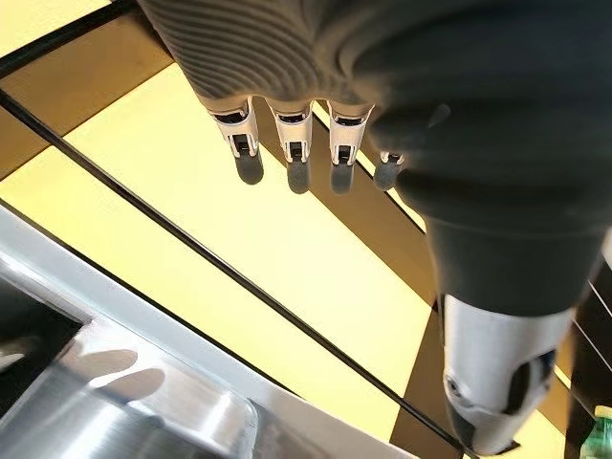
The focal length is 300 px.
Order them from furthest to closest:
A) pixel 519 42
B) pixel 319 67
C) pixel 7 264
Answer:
pixel 7 264, pixel 319 67, pixel 519 42

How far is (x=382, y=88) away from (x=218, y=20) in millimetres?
36

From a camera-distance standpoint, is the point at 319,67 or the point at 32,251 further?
the point at 32,251

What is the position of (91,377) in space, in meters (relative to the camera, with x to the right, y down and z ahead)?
(-0.122, 0.072, 0.165)

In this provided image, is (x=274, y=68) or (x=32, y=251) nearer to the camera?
(x=274, y=68)

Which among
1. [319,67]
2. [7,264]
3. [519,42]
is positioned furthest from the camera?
[7,264]

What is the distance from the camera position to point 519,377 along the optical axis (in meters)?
0.072

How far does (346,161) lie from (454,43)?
0.131 m

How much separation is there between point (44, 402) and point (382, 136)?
20.8cm

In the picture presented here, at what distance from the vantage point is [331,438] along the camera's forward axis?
7.77 inches

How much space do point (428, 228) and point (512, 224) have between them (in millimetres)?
16

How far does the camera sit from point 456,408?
86 mm

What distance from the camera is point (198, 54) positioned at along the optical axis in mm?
70

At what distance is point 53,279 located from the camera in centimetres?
13.9

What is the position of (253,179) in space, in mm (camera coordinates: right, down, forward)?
(-33, -38, 168)

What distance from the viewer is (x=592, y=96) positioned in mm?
42

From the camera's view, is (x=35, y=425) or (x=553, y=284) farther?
(x=35, y=425)

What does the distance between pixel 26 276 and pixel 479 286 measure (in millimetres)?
179

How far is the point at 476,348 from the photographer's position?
72mm

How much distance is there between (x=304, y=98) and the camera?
0.246 feet

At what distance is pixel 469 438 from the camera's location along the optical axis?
0.299ft

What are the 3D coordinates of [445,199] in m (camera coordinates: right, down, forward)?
(0.026, -0.009, 0.058)

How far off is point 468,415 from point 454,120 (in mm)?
79
